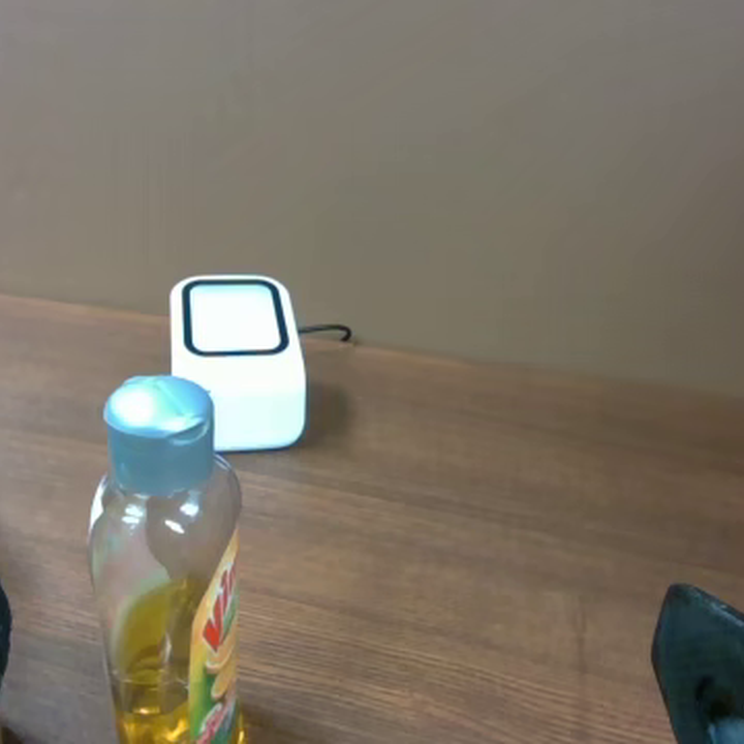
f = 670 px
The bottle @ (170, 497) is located 11 centimetres from the end effector's fingertips.
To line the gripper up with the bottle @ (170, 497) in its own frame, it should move 5 centimetres left and 4 centimetres down.
